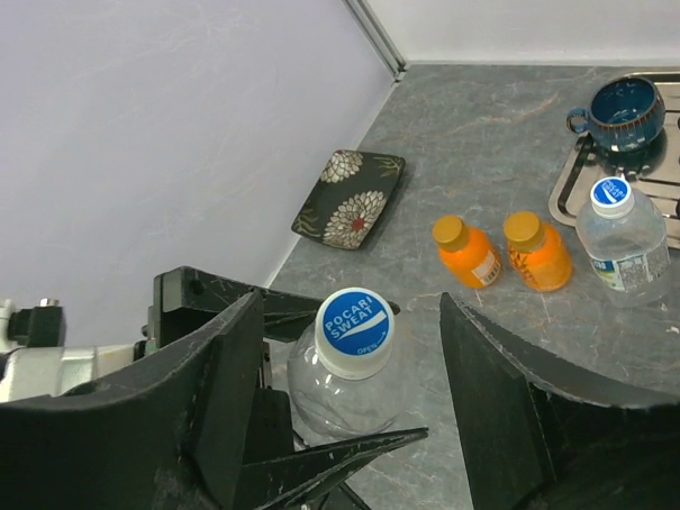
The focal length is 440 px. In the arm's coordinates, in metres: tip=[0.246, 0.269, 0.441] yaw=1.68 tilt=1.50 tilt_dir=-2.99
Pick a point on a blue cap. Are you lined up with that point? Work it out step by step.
Blue cap: at (613, 192)
Where the gripper would land if lowered straight down: (381, 323)
Offset right in the picture: about 0.104 m
Offset up in the picture: about 0.167 m
Picture right, in the arm's axes = (cos(yaw), sin(yaw)) = (cos(1.68), sin(1.68)) = (-0.109, 0.994)
Picture up, in the arm's axes = (-sin(yaw), cos(yaw)) = (-0.994, -0.109)
Move = offset right * picture right + offset up * picture up = 0.104 * (-0.109, 0.994) + 0.167 * (-0.994, -0.109) = (-0.177, 0.085) m
Goal = tip + move = (0.246, 0.269) + (-0.177, 0.085) = (0.069, 0.354) m
Distance to move = sqrt((-0.177)^2 + 0.085^2) = 0.196 m
Lined up (within 0.02 m)? 0.196 >= 0.02, so no
